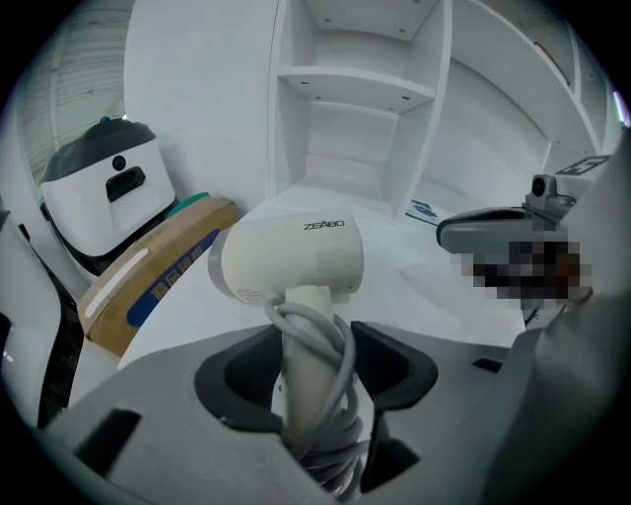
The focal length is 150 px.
farthest of the spot at 385,242 and the spot at 336,113 = The spot at 336,113
the spot at 403,154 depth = 26.8 centimetres
the spot at 273,203 observed depth = 30.4 centimetres
farther from viewpoint the spot at 447,294 vs the spot at 285,151 = The spot at 285,151
the spot at 325,377 camera depth = 7.1 centimetres
d(the spot at 285,151, the spot at 403,154) = 26.2 centimetres
